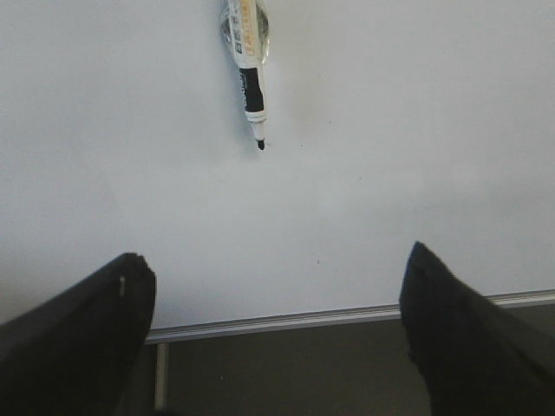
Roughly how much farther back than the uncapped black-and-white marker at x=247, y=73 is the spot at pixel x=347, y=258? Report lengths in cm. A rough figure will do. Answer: Approximately 10 cm.
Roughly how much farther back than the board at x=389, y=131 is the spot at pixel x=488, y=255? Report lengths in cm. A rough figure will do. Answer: Approximately 6 cm.
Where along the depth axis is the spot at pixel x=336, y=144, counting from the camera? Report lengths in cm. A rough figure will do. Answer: Approximately 32 cm.
